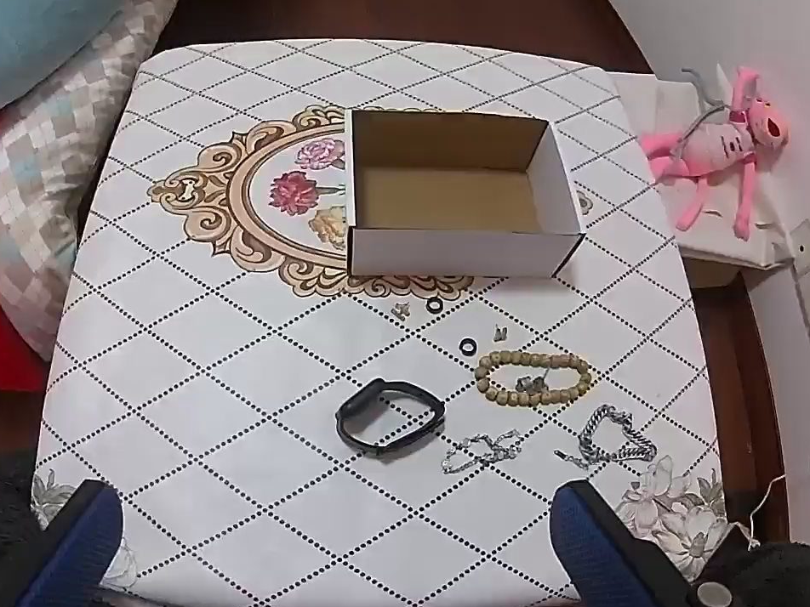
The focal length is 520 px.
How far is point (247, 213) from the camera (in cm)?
44.8
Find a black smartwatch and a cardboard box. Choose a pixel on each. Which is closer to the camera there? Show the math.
Black smartwatch: pixel (373, 389), depth ≈ 37.5 cm
Cardboard box: pixel (448, 193), depth ≈ 45.1 cm
Compare the depths: 37.5 < 45.1
Answer: black smartwatch
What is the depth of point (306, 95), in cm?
50.3
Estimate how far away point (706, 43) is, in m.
0.80
